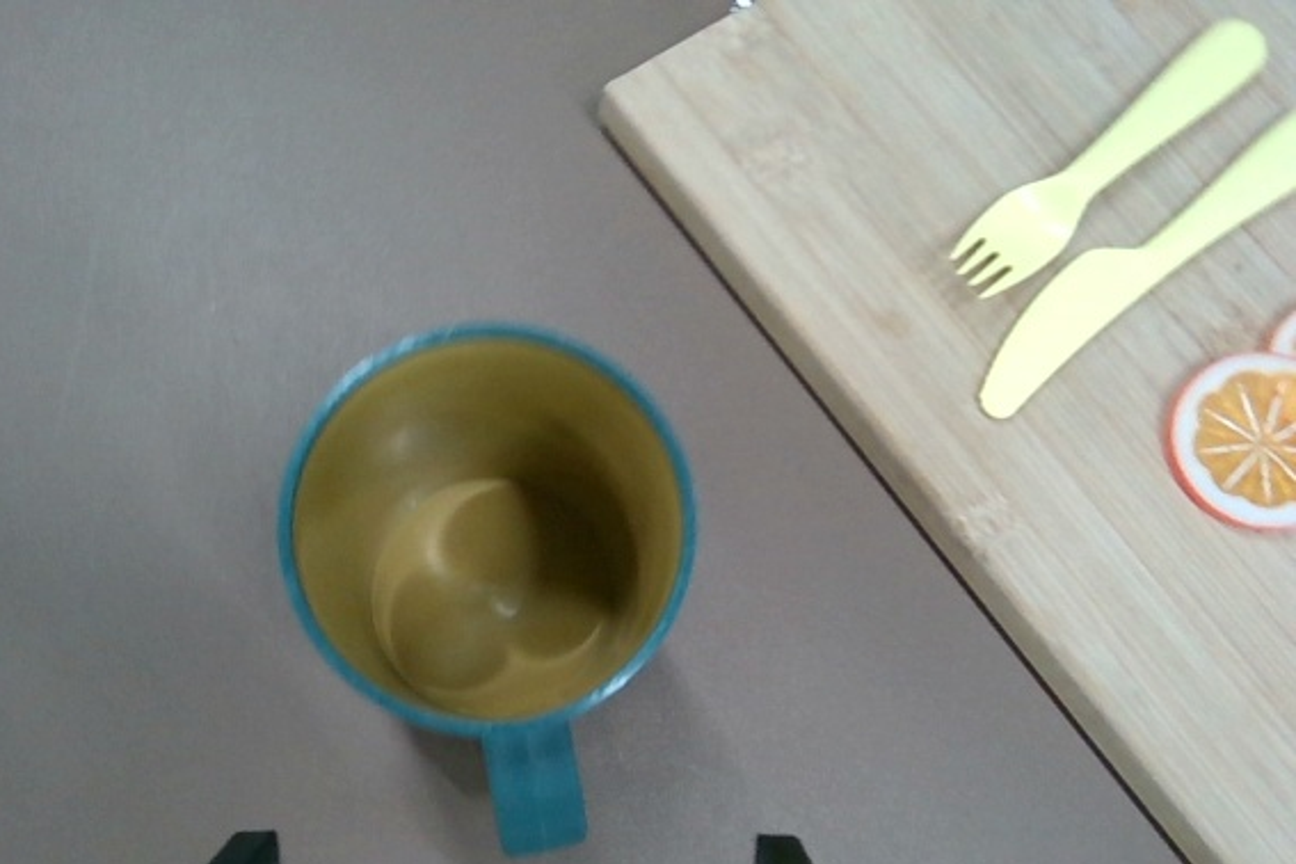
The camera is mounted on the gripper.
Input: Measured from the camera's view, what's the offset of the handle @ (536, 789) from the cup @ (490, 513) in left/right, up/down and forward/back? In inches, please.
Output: right: 0.7 in, down: 2.4 in, back: 3.8 in
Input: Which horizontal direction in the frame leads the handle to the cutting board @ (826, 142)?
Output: right
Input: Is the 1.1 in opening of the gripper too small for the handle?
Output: nope
